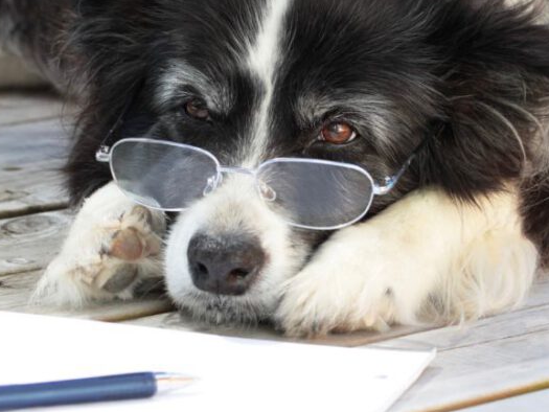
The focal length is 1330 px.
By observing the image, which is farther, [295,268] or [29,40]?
[29,40]

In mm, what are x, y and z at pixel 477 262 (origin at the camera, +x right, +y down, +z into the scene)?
(400, 112, 2618)

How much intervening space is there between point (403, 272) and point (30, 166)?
1366 millimetres

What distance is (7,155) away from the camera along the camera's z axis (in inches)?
142

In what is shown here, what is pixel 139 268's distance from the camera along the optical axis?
261 cm

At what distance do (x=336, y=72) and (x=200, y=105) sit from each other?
0.28m

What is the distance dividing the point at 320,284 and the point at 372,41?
1.58 feet

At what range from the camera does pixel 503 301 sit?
8.42 ft

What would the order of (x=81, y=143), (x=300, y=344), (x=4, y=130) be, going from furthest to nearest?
(x=4, y=130)
(x=81, y=143)
(x=300, y=344)

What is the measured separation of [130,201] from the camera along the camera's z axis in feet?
8.95

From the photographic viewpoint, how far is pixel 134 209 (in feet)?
8.83

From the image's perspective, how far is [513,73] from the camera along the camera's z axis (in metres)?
2.57

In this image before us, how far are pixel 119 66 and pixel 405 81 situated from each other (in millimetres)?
617

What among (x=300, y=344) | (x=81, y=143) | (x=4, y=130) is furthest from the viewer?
(x=4, y=130)

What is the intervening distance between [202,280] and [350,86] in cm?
46

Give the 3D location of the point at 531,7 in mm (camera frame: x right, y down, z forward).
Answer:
(550, -423, 2846)

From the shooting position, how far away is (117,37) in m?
2.77

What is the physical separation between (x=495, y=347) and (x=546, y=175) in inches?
23.6

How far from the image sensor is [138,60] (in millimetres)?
2732

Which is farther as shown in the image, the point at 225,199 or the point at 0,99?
the point at 0,99

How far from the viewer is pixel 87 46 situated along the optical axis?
9.32ft

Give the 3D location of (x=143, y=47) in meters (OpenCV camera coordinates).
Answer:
(-0.27, -0.32, 2.72)

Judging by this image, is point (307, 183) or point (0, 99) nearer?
point (307, 183)
